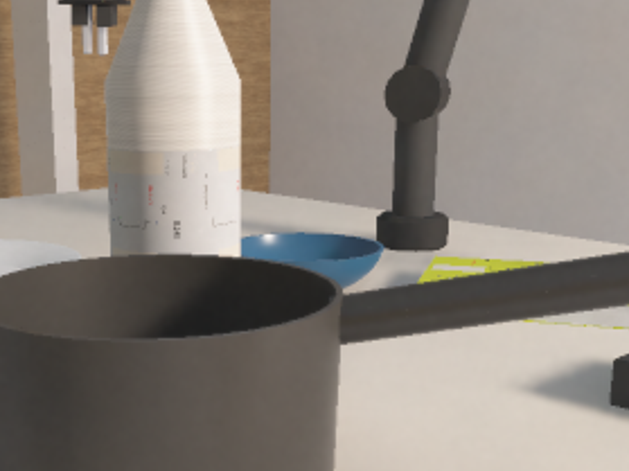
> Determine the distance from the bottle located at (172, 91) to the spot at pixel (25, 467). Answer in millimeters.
220 millimeters
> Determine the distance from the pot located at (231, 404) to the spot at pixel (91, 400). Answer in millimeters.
53 millimeters
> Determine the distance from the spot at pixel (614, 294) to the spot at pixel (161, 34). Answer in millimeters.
260 millimeters
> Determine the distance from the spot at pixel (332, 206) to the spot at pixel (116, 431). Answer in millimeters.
1023 millimeters
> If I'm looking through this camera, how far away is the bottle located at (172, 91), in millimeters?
500 millimeters
